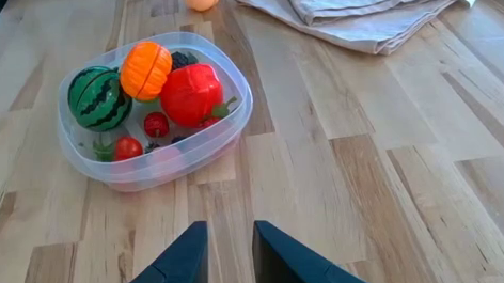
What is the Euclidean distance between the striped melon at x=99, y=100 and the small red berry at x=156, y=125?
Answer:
Roughly 5.3 centimeters
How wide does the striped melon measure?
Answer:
Roughly 4.8 centimeters
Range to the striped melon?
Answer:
Roughly 30.0 centimeters
